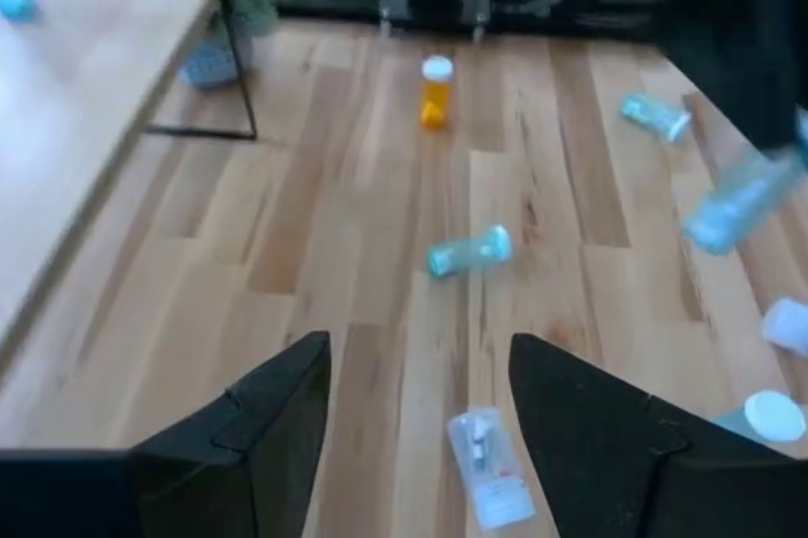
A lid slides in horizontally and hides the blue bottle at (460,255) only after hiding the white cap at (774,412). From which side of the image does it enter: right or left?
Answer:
right
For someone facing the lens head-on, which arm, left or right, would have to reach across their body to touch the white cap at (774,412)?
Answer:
right
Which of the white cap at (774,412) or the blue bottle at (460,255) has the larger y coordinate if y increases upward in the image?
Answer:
the blue bottle
